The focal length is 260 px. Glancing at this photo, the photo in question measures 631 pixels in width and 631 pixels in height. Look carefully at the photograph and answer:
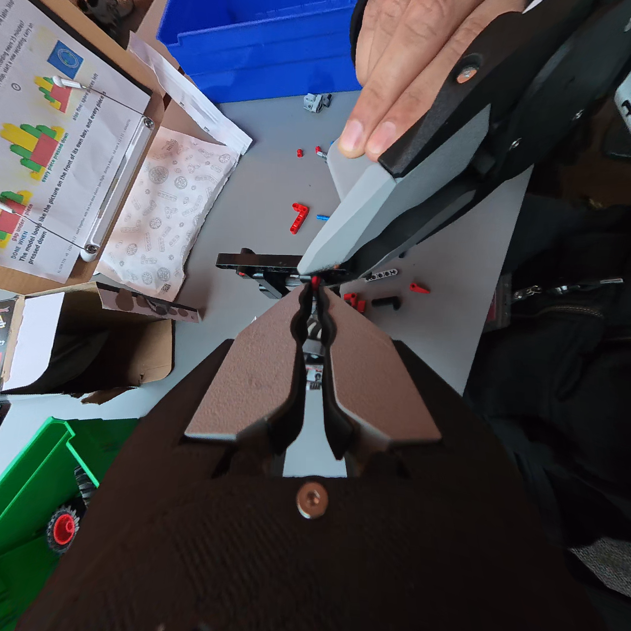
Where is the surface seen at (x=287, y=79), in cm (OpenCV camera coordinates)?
(-4.0, -34.2, 38.4)

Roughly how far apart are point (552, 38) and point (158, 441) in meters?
0.167

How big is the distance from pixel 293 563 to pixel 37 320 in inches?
12.43

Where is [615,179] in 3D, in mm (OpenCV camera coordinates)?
(995, -450, 878)

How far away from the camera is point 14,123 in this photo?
0.949ft

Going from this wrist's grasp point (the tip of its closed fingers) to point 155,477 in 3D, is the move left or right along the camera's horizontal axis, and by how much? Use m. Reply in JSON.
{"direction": "left", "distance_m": 0.034}

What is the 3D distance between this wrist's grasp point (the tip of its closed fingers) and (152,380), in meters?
0.317

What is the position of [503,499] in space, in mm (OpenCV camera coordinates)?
(38, 37, 53)

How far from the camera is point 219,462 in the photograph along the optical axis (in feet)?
0.195

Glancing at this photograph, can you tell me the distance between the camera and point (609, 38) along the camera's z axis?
0.092 m

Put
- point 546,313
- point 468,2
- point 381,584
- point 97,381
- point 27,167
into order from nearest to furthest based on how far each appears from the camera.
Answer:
1. point 381,584
2. point 468,2
3. point 546,313
4. point 27,167
5. point 97,381

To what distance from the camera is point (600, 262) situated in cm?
27.4

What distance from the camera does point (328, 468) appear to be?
11.39 inches

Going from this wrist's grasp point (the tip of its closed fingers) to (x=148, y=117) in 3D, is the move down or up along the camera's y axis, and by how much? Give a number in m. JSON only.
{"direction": "up", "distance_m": 0.265}

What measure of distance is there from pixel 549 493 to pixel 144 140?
0.678 meters

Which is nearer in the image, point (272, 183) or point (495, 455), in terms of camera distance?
point (495, 455)

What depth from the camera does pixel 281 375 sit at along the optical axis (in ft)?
0.266

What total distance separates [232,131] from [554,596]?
0.506 metres

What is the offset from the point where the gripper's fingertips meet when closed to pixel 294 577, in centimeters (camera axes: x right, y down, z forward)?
(-0.3, 5.6, -11.1)

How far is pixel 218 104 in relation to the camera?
1.467ft

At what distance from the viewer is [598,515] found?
0.305 m

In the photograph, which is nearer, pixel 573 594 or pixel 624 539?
pixel 573 594

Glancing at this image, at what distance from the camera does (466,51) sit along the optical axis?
8.9 centimetres

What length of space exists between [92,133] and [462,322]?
503 millimetres

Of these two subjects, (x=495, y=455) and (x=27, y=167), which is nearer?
(x=495, y=455)

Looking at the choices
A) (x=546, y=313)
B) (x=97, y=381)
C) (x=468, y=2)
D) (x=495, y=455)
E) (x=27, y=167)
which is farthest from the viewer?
(x=97, y=381)

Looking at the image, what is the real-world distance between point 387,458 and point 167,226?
0.437m
